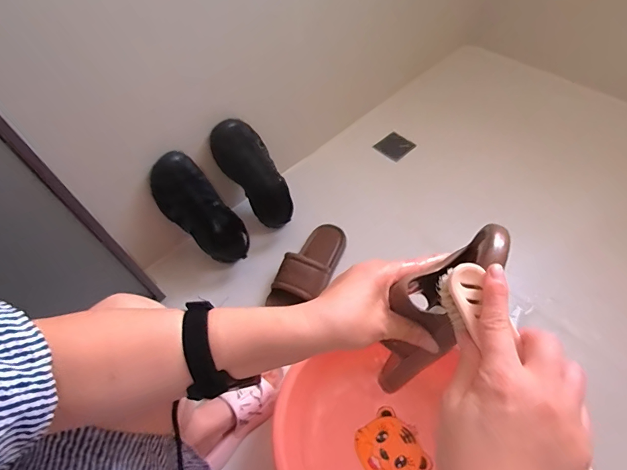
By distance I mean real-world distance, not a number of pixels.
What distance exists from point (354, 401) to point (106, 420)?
51.4cm

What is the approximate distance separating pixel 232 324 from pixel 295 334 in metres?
0.052

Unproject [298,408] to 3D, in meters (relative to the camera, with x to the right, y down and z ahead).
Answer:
(-0.028, 0.328, 0.731)

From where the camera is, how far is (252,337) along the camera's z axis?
1.022 ft

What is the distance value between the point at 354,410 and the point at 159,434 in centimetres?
44.7

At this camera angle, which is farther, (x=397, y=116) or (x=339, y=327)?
(x=397, y=116)

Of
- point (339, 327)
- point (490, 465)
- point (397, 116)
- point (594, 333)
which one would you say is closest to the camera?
point (490, 465)

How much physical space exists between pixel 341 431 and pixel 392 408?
0.349 ft

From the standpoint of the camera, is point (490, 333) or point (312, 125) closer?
point (490, 333)

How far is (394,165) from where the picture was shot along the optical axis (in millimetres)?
1183

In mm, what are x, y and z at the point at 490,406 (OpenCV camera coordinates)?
(108, 105, 237)

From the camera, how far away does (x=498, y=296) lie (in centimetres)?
27.8

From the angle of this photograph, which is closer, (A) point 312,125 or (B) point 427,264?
(B) point 427,264

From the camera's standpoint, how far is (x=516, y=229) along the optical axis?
3.465ft

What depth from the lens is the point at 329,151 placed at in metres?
1.188

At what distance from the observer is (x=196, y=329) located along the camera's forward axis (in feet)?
1.048

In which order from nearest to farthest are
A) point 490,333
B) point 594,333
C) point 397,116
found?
point 490,333
point 594,333
point 397,116

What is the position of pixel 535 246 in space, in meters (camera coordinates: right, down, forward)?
(0.597, 0.031, 1.036)

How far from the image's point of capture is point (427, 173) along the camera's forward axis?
3.789ft

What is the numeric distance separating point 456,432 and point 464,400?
0.067 feet

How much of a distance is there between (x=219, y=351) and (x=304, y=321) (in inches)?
2.85

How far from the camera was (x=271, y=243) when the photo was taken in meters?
1.013

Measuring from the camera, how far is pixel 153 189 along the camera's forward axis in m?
0.851
